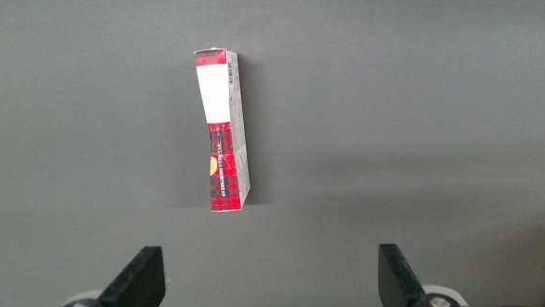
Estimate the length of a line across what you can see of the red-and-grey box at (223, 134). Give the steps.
Physical size: about 21.8 cm
Edges: (215, 47), (231, 210)
Size in pixels = sqrt((231 - 215)^2 + (210 - 47)^2) = 164 px
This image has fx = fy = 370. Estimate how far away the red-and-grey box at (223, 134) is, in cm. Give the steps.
Distance = focal length * physical size / size in pixels = 370 * 21.8 / 164 = 49.2 cm
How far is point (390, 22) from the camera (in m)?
0.507
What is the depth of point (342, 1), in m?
0.503
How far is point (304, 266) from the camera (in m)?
0.578
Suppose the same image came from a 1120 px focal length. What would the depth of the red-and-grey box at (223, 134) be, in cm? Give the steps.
Distance = focal length * physical size / size in pixels = 1120 * 21.8 / 164 = 148.9 cm
